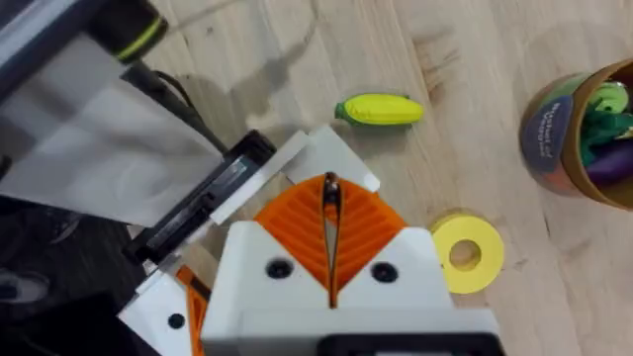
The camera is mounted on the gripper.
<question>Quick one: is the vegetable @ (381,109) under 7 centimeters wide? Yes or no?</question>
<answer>yes</answer>
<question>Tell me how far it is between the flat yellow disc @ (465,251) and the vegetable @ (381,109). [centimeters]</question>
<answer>19.2 centimeters</answer>
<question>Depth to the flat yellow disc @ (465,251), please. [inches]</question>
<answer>16.2 inches</answer>
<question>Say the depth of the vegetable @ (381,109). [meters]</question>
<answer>0.361 meters</answer>
